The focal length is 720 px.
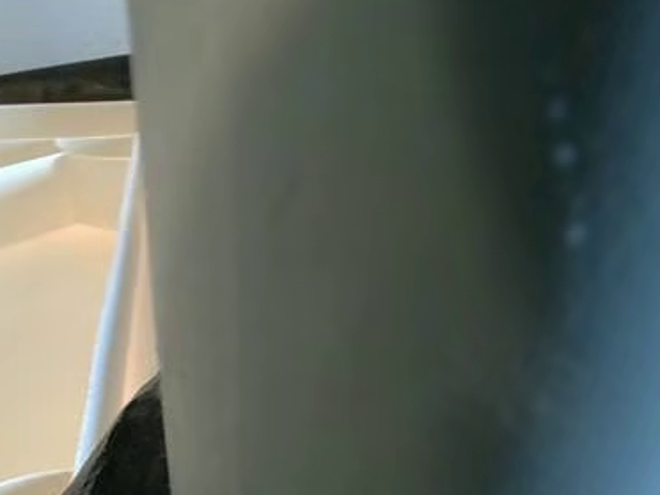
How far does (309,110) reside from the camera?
4.3cm

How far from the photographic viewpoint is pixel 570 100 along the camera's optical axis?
42mm

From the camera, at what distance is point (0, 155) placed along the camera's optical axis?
0.260 metres

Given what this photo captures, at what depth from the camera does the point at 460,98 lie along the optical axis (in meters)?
0.042

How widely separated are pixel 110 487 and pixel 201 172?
0.101ft

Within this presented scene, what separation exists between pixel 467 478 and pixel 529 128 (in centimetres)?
2.6

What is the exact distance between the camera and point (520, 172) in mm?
43

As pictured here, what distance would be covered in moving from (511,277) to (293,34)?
20mm

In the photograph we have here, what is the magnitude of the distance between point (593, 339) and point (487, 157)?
0.050 ft

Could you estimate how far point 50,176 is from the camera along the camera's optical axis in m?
0.253

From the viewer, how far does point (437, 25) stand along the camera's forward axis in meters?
0.041

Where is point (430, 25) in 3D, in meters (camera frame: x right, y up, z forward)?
(0.006, 0.012, 0.041)

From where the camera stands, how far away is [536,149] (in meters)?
0.043

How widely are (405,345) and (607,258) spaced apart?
0.014 metres

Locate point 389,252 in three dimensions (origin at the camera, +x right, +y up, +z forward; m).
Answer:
(0.004, 0.000, 0.046)

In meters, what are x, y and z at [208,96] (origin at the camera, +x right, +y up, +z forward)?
(-0.008, 0.009, 0.046)

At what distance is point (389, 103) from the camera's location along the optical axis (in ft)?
0.140
